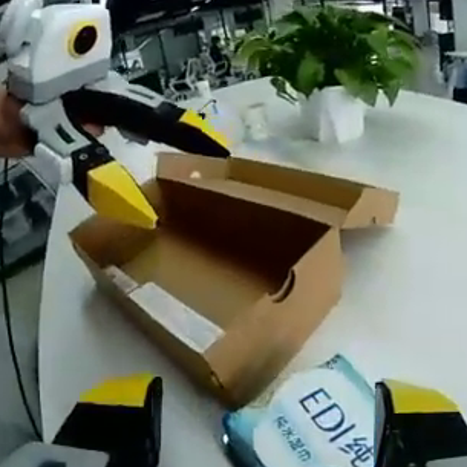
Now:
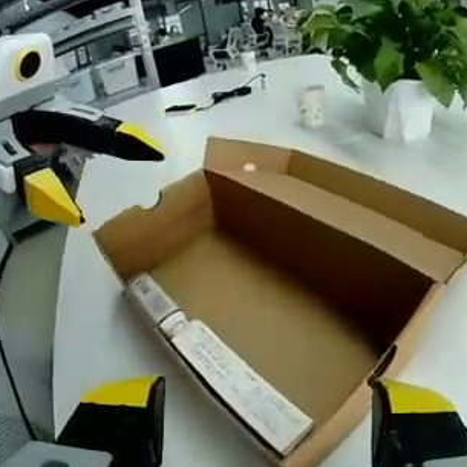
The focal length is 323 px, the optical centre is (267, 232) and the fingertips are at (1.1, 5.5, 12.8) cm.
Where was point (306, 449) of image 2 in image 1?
[224, 348]
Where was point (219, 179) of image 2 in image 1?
[170, 184]
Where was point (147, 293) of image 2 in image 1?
[116, 277]
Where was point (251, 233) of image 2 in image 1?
[202, 230]
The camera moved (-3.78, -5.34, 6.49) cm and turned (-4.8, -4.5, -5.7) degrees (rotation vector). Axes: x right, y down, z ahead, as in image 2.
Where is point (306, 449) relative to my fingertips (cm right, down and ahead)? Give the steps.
In image 1: (224, 348)
Lens distortion: too large to triangulate
Depth by eye ≈ 13.5 cm
Right of the camera ≈ 2.0 cm
Down from the camera ≈ 10.9 cm
From the fingertips = (right, down, depth) - fingertips = (2.0, 10.9, 13.5) - (1.1, 5.5, 12.8) = (0.9, 5.4, 0.7) cm
If I closed now, would that point be between the fingertips? no
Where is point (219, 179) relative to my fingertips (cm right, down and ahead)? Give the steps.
In image 1: (170, 184)
Lens distortion: too large to triangulate
Depth by eye ≈ 36.0 cm
Right of the camera = (x - centre x) × depth / focal length = (219 - 267) × 36.0 / 323 = -5.3 cm
Down from the camera = (y - centre y) × depth / focal length = (179 - 232) × 36.0 / 323 = -5.9 cm
From the fingertips = (right, down, depth) - fingertips = (-5.3, -5.9, 36.0) - (1.1, 5.5, 12.8) = (-6.4, -11.4, 23.2) cm
If I closed now, would that point be between the fingertips? no
